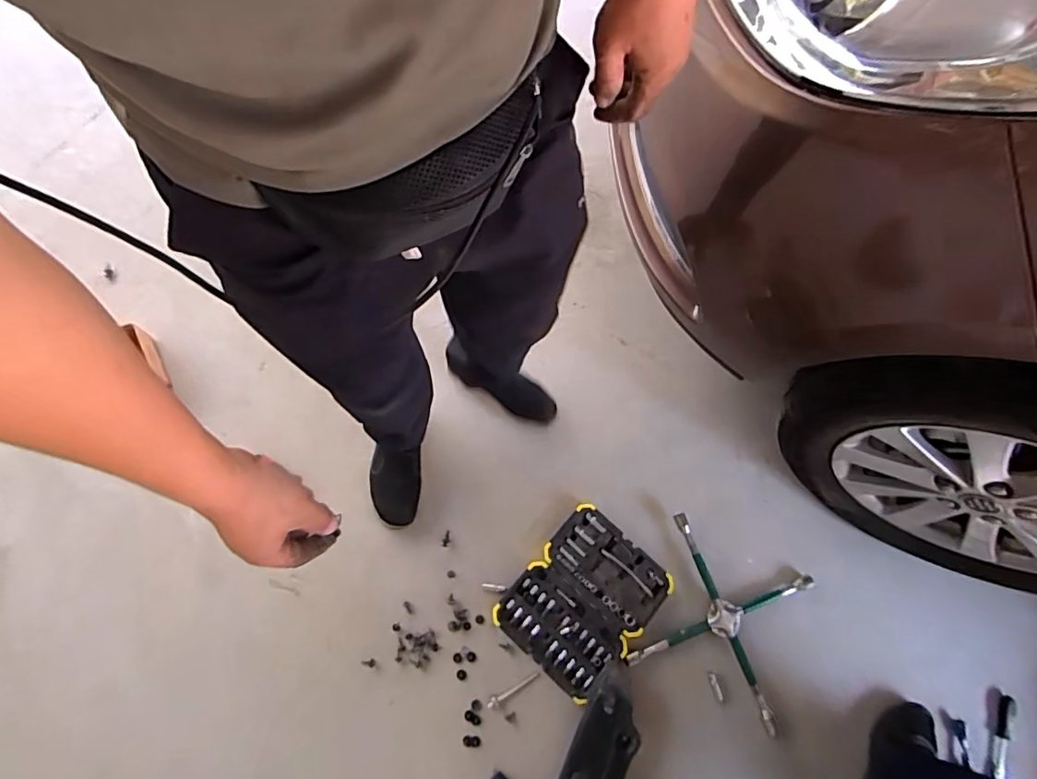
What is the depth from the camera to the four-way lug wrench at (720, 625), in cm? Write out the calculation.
Edges: (627, 657), (777, 733)
Real size across the line of sight: about 36.5 cm
Apparent size = sqrt((777 - 627)^2 + (733 - 657)^2) = 168 px
Focal length: about 540 px
Distance = focal length * real size / apparent size = 540 * 36.5 / 168 = 117.3 cm
